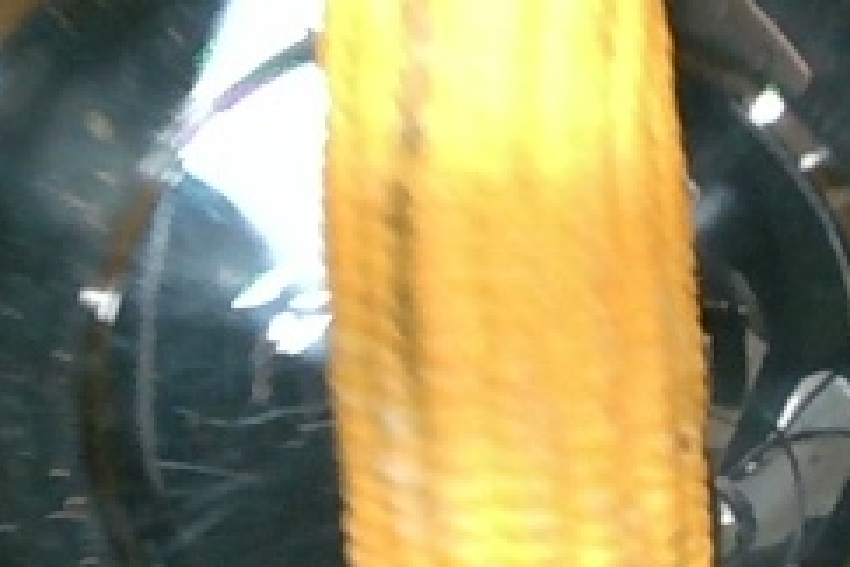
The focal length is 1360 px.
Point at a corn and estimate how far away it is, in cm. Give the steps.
Location: (519, 386)
Opposite edges: (329, 365), (698, 333)
Span in pixels = √((698 − 329)² + (365 − 333)²) = 370 px
Actual span ≈ 5.0 cm
Distance from the camera = focal length × actual span / span in pixels = 1360 × 5.0 / 370 = 18.4 cm
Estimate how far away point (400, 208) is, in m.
0.175
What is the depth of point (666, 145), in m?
0.181
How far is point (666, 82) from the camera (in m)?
0.182
